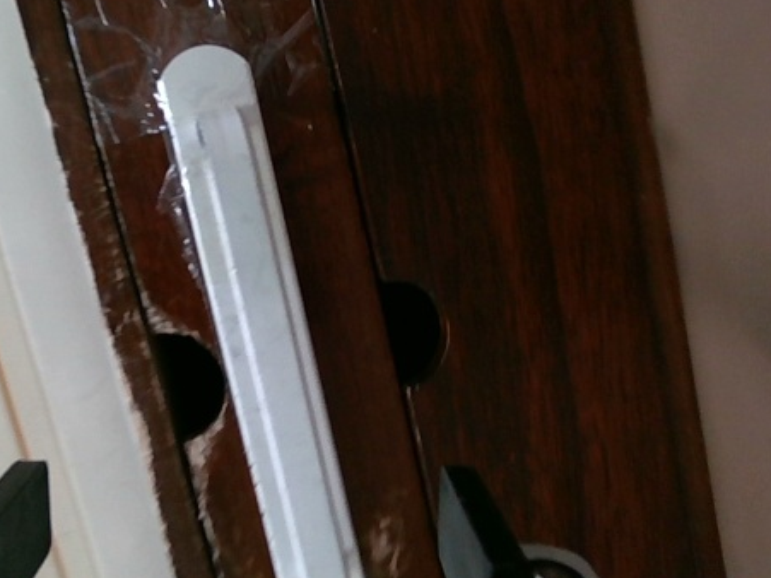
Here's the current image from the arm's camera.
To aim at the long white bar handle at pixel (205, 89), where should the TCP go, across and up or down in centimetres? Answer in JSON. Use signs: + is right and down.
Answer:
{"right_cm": -1.4, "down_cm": -8.7}
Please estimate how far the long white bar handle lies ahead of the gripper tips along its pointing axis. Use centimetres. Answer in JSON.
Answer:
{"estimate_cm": 6.3}
